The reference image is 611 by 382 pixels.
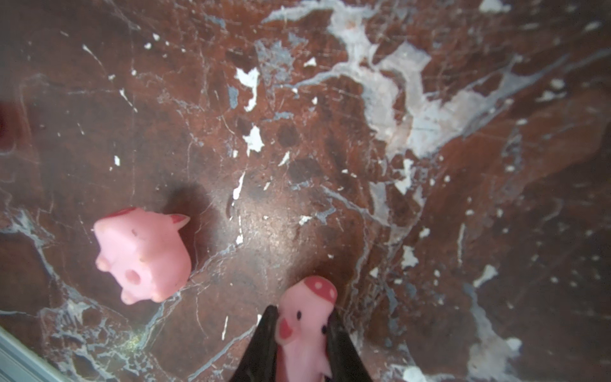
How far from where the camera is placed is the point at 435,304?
9.1cm

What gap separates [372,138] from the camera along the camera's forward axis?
0.282 ft

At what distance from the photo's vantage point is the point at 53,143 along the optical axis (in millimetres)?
129

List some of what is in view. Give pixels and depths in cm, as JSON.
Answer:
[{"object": "pig", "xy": [304, 327], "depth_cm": 8.1}]

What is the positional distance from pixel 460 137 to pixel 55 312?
0.889 ft

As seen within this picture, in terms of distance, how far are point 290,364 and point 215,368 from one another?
3.11 inches

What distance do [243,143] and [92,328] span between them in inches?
6.68

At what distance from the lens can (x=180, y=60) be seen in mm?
100

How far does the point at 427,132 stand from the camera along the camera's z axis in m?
0.081

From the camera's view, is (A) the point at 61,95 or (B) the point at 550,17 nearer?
(B) the point at 550,17

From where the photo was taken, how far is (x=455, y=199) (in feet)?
0.271

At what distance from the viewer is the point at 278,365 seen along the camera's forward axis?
0.080 m

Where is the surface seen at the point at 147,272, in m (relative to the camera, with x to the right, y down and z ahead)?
(-0.064, 0.032, 0.093)

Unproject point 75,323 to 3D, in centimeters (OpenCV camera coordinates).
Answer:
(-16.0, 8.8, 15.4)

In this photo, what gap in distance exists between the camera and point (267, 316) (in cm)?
8.4

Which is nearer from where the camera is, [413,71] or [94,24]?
[413,71]

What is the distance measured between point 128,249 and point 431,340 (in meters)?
0.134

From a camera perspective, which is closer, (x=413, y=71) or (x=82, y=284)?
(x=413, y=71)
